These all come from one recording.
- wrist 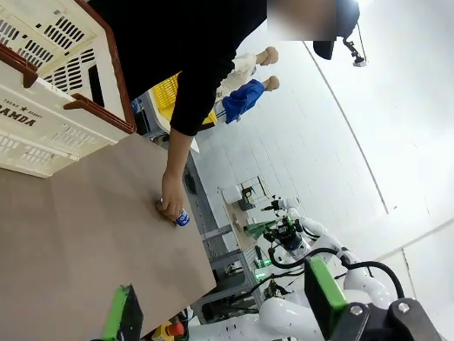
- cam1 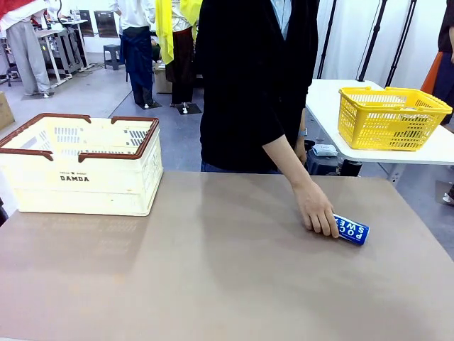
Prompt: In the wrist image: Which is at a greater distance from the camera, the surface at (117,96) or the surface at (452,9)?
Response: The surface at (452,9)

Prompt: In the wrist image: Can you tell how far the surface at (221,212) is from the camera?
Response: 405cm

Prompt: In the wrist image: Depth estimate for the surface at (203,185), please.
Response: 414cm

